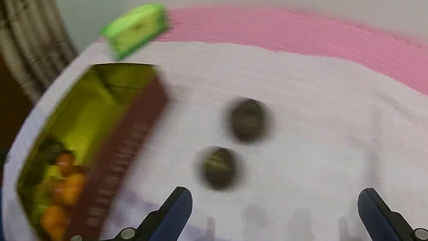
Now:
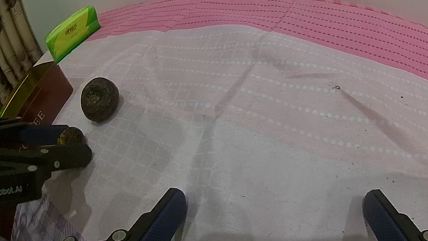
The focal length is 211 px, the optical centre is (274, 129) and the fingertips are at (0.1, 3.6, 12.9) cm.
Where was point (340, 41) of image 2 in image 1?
[422, 84]
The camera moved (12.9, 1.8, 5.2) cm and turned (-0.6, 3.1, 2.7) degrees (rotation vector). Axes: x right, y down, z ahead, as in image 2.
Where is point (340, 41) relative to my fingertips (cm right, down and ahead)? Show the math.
Match in image 1: (422, 84)
Lens distortion: too large to triangulate
Depth by eye ~ 20.8 cm
Right of the camera ~ 7.2 cm
Down from the camera ~ -9.5 cm
Offset = (right, down, depth) - fingertips = (7.2, -9.5, 20.8) - (0.1, 3.6, 12.9) = (7.1, -13.1, 7.9) cm
Between the fingers? no
